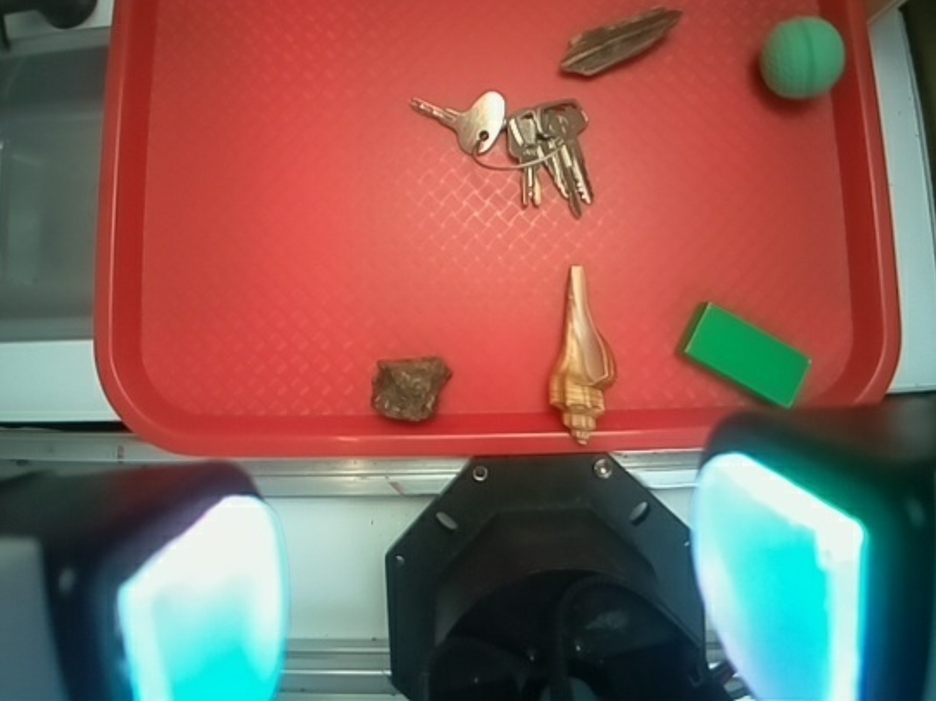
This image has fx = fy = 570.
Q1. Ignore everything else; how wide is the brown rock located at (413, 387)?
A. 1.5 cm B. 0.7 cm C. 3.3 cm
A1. C

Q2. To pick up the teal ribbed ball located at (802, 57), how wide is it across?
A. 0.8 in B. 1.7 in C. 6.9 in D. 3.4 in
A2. B

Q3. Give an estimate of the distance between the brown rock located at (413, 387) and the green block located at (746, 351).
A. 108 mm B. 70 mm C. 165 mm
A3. C

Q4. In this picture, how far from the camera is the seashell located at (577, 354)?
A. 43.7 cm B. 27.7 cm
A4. B

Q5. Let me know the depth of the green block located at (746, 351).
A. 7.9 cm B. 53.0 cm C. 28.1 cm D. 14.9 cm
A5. C

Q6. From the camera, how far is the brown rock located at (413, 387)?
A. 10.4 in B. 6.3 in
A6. A

